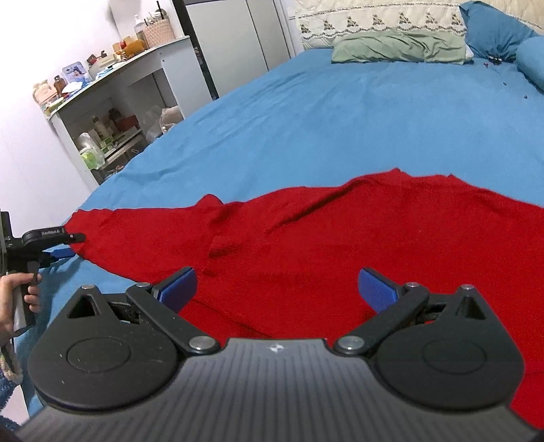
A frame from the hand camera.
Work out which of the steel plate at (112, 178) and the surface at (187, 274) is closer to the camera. I can't answer that: there isn't a steel plate in the photo.
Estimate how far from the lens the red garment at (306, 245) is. approx. 223 millimetres
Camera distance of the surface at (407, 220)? approx. 212 millimetres
